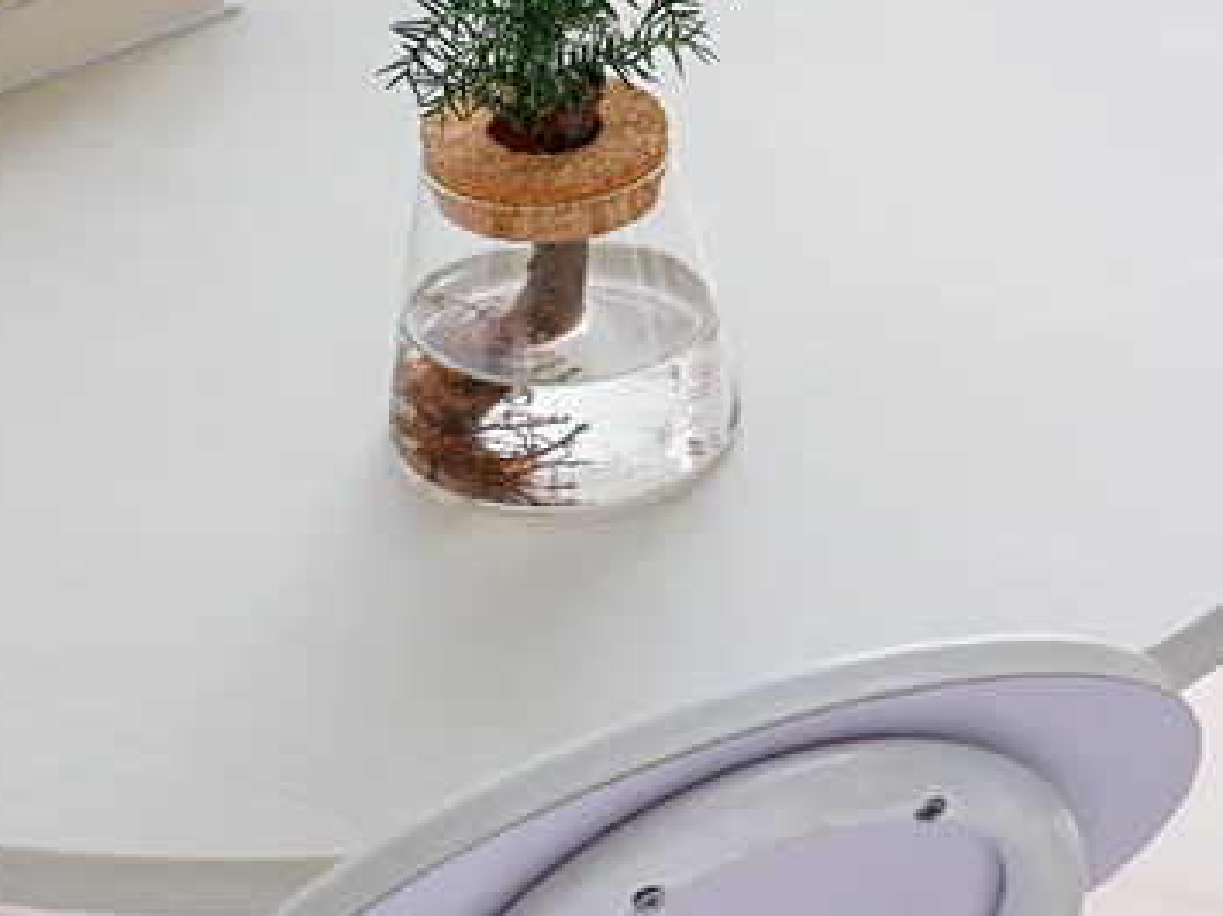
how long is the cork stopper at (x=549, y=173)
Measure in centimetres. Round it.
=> Looks like 8 cm.
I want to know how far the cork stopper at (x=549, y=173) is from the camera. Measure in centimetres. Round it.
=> 170 cm, roughly.
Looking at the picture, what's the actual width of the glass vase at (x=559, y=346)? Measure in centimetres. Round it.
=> I'd put it at 13 cm.
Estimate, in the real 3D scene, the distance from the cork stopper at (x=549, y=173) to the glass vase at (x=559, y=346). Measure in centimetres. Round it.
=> It comes to 6 cm.
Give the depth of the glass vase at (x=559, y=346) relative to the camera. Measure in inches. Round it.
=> Approximately 67 in.
